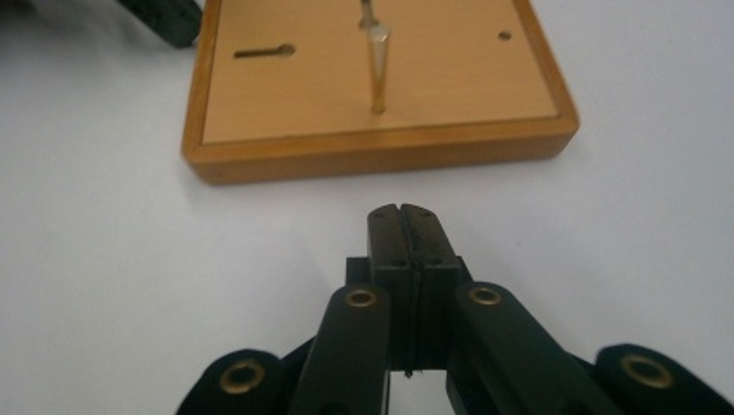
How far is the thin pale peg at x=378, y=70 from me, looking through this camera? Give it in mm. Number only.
160
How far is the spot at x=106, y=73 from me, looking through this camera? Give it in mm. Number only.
203
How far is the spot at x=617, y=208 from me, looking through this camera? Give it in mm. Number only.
167
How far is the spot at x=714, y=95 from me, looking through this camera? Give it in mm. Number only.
195
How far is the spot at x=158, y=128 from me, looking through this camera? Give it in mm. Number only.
187
